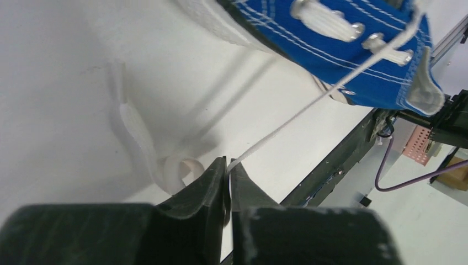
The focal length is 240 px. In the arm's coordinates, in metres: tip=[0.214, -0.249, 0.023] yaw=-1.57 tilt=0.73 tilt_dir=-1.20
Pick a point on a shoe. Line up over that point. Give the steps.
Shoe: at (330, 49)
Where the gripper would land: (213, 147)
Gap right in the image ≈ 0.036 m
Gap up in the image ≈ 0.069 m
Image right, in the arm's axes = (cos(yaw), sin(yaw)) = (cos(-1.57), sin(-1.57)) = (0.001, -1.000)
Image up, in the arm's axes = (-sin(yaw), cos(yaw)) = (1.000, 0.001)
Move = gap right × image right + gap up × image up = 0.036 × (0.001, -1.000) + 0.069 × (1.000, 0.001) = (0.069, -0.036) m
Goal = tip + move = (0.214, -0.249) + (0.069, -0.036) = (0.283, -0.285) m
Length of the move = √(0.069² + (-0.036)²) = 0.078 m
Already lined up (within 0.02 m)? 0.078 ≥ 0.02, so no
